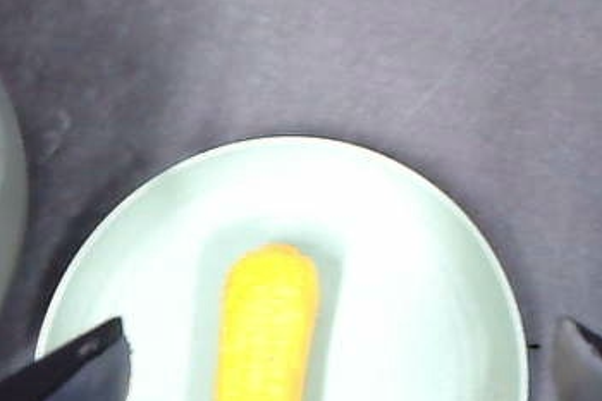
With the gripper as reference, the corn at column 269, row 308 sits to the left.
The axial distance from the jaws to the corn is 15.4 cm.
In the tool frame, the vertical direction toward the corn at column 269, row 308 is down.
